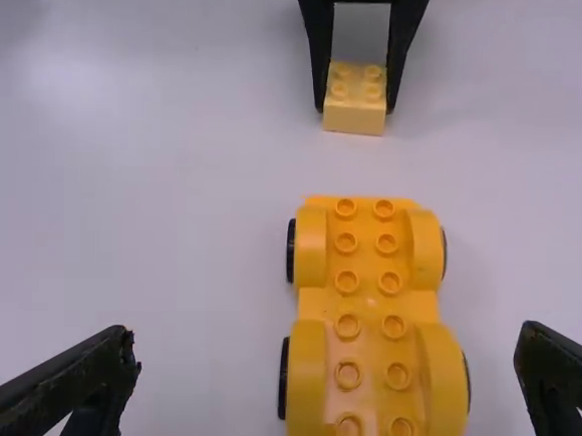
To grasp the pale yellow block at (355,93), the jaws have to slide right.
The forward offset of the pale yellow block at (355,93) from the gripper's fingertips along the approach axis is 0.14 metres.
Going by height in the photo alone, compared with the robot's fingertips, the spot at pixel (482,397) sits lower.
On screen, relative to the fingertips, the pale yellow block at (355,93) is higher.
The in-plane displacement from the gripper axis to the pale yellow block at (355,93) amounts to 0.02 metres to the right and 0.03 metres up.
